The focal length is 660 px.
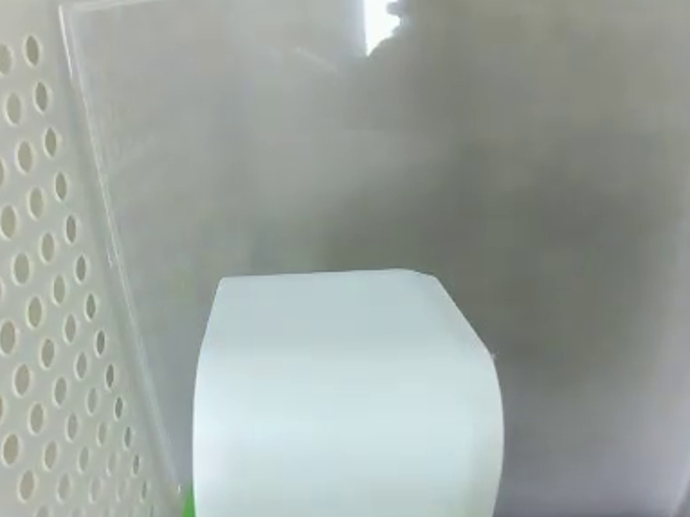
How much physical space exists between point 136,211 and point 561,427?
13.6cm

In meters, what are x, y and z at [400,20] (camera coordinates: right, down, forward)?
(0.014, -0.054, 0.143)

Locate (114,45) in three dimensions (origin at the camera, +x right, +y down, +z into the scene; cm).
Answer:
(-5.8, -5.6, 15.7)

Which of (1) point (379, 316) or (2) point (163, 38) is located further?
(2) point (163, 38)

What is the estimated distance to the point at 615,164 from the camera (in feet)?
0.482

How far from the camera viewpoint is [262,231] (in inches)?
6.76

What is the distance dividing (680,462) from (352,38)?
15.4cm

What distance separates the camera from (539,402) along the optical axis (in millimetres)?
178

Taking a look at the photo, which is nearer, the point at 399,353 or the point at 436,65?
the point at 399,353

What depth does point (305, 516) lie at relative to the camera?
0.262 feet

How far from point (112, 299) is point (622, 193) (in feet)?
0.465

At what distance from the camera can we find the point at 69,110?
16.0 centimetres

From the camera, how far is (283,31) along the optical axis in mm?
149

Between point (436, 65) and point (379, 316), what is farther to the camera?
point (436, 65)

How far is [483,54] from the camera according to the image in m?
0.143

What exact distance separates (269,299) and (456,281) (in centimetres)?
7.6

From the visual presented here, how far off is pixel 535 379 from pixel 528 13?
9.6 centimetres

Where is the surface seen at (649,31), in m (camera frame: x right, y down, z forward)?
(0.070, -0.052, 0.133)

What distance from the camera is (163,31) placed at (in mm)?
154

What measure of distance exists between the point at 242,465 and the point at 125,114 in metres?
0.117

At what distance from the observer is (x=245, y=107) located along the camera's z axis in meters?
0.158
